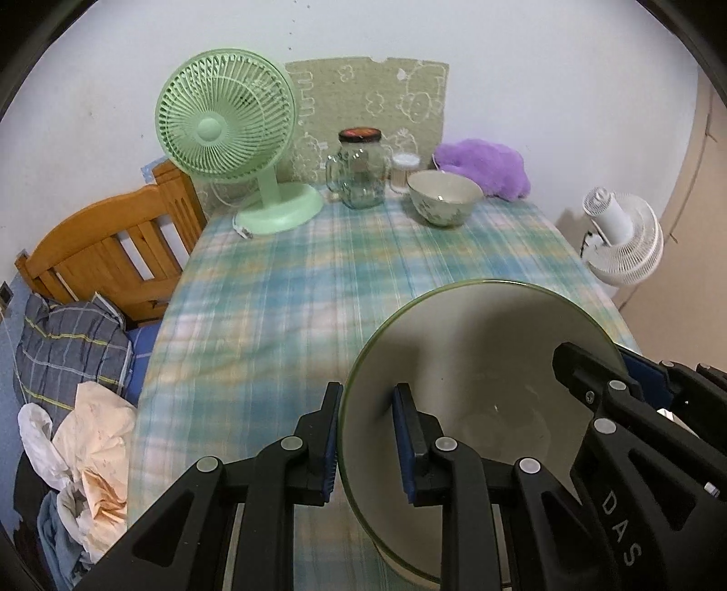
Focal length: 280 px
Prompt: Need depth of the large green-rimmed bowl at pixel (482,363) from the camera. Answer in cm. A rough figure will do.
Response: ~14 centimetres

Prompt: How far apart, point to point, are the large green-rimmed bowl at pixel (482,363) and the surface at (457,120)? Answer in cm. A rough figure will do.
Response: ~57 centimetres

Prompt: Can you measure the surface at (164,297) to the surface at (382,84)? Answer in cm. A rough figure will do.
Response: ~82 centimetres

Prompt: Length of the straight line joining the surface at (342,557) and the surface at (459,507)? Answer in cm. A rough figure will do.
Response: ~20 centimetres

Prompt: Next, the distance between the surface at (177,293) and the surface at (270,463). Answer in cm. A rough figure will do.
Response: ~40 centimetres

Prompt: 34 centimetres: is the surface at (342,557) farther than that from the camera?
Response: no

